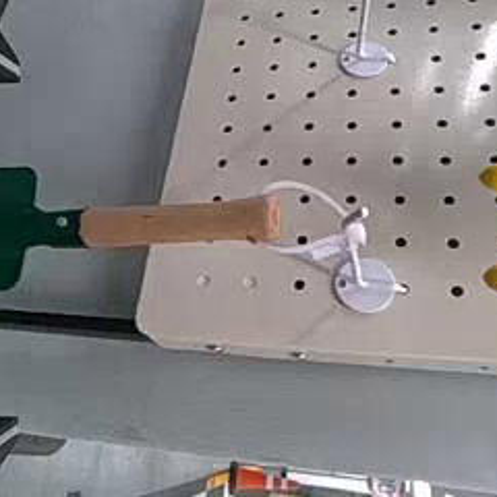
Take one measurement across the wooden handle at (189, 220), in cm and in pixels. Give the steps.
Actual span ≈ 8.8 cm
Opposite edges: (81, 224), (278, 218)
Apparent span = sqrt((278 - 81)^2 + (224 - 218)^2) = 197 px
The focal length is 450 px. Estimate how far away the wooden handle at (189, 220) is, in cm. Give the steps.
Distance from the camera = focal length * actual span / apparent span = 450 * 8.8 / 197 = 20.1 cm
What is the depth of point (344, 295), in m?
0.253
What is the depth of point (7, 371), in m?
0.317
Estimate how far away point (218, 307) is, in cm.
26.6
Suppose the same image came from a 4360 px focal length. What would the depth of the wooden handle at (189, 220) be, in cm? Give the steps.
Distance from the camera = focal length * actual span / apparent span = 4360 * 8.8 / 197 = 194.8 cm
